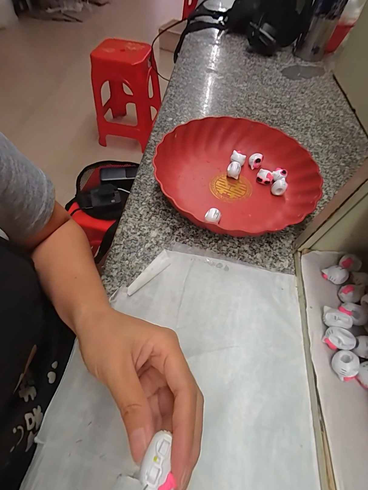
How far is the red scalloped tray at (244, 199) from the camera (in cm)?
35.7
